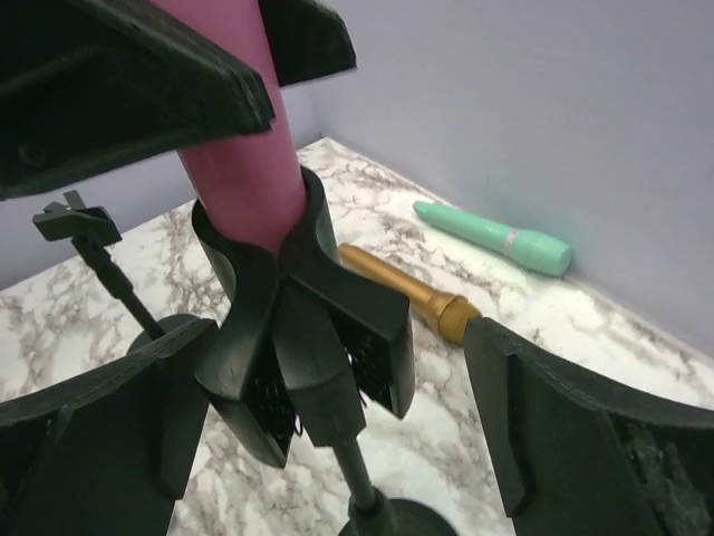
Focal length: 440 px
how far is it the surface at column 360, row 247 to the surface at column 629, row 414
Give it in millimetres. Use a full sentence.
The surface at column 360, row 247 and the surface at column 629, row 414 are 574 mm apart.

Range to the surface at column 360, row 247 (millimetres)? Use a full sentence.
Measured from the camera, the surface at column 360, row 247 is 635 mm away.

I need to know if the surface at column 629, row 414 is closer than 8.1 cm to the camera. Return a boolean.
true

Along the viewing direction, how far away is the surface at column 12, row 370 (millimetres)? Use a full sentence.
In camera coordinates, the surface at column 12, row 370 has a depth of 599 mm.

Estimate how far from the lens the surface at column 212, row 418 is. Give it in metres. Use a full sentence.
The camera is separated from the surface at column 212, row 418 by 0.470 m.

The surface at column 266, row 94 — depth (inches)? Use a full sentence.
The surface at column 266, row 94 appears at a camera distance of 3.5 in.

